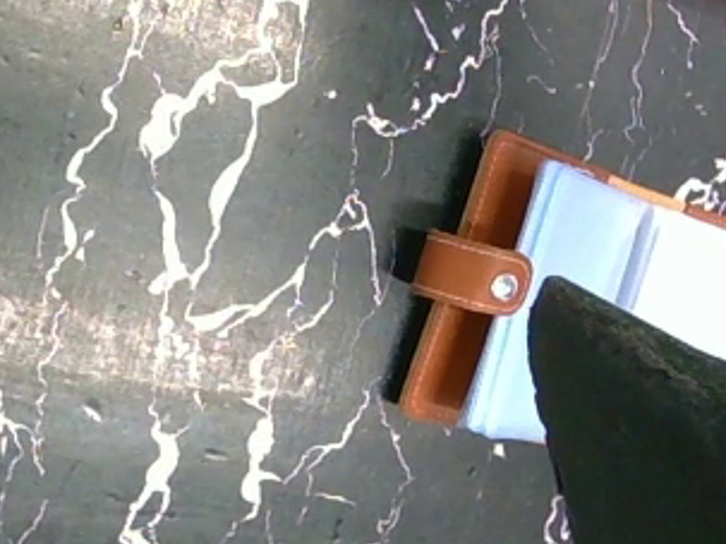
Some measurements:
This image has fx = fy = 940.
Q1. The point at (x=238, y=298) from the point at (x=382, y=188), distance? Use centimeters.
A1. ~6.2 centimeters.

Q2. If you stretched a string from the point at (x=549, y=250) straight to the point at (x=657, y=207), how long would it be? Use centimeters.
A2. ~6.6 centimeters.

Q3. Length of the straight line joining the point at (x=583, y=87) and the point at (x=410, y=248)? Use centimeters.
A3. ~9.0 centimeters.

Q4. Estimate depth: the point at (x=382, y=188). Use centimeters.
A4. ~32.0 centimeters.

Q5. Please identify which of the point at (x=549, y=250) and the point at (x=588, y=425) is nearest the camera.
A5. The point at (x=588, y=425).

